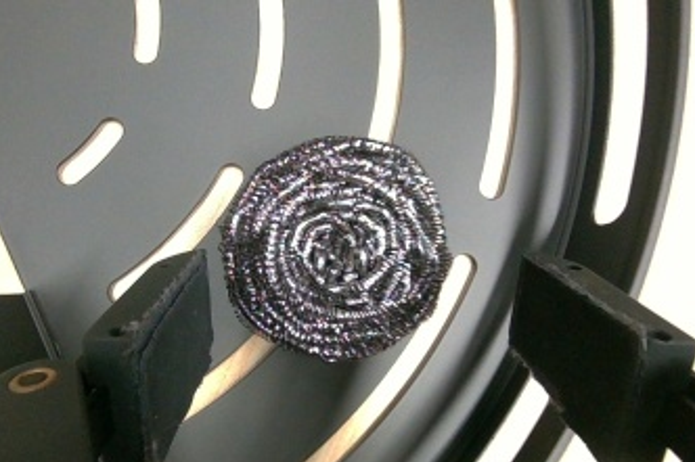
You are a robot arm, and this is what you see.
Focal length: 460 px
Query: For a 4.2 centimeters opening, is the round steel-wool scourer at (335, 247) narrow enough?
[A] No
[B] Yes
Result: A
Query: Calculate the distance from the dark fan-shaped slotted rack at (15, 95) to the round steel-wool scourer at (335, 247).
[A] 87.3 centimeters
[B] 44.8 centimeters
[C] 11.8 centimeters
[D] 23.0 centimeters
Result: C
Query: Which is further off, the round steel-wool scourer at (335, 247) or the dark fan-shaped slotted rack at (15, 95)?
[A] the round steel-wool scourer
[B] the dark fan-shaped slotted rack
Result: B
